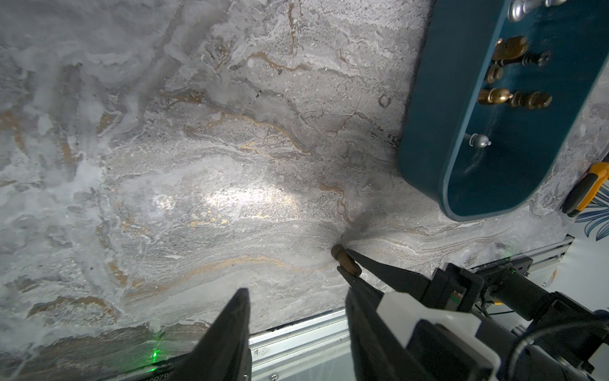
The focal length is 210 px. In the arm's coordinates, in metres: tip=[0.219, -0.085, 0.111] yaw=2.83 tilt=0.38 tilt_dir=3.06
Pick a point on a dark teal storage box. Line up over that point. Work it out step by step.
Dark teal storage box: pixel (479, 183)
Spot straight below the gripper: (256, 198)
Error right in the picture ≈ 0.258 m
Error up in the picture ≈ -0.018 m, ignoring height (the point only appears above the landing spot because of the viewpoint)
Picture right, in the arm's axes = (cos(yaw), sin(yaw)) = (cos(2.83), sin(2.83)) = (-0.952, 0.307)
Picture up, in the arm's axes = (-sin(yaw), cos(yaw)) = (-0.307, -0.952)
Move = error right × picture right + error up × picture up = 0.258 × (-0.952, 0.307) + (-0.018) × (-0.307, -0.952) = (-0.240, 0.096) m
Target = tip + move = (0.219, -0.085) + (-0.240, 0.096) = (-0.021, 0.011) m
Length of the move = √((-0.240)² + 0.096²) = 0.258 m
Lined up already (within 0.02 m)? 0.258 ≥ 0.02, so no
